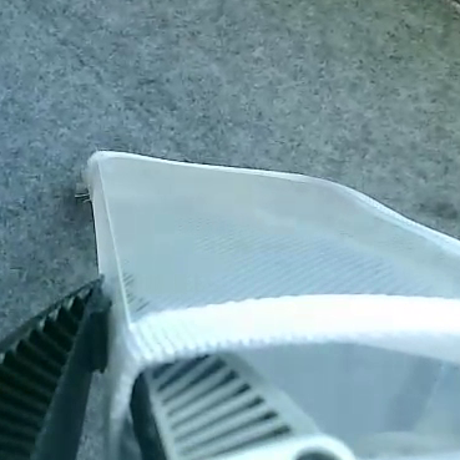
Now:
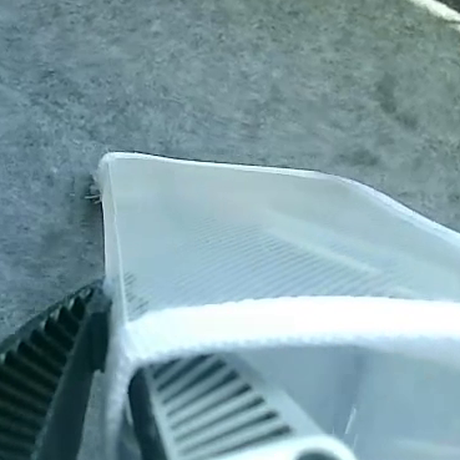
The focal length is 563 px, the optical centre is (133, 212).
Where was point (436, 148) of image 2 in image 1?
out of view
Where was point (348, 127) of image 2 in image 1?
[432, 178]
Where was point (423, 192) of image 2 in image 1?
out of view
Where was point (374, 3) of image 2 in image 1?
out of view
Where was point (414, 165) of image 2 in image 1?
out of view
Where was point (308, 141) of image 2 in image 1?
[393, 187]
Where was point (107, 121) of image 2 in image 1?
[198, 136]
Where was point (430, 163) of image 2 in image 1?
out of view
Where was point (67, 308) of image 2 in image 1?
on the gripper
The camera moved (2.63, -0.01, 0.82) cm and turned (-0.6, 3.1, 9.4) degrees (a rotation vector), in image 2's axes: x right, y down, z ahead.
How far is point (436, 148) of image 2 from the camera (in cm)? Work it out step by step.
Match in image 1: out of view, so can't triangulate
Depth ≈ 31.8 cm
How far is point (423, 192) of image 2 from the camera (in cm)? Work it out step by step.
Match in image 1: out of view, so can't triangulate
Depth ≈ 30.8 cm
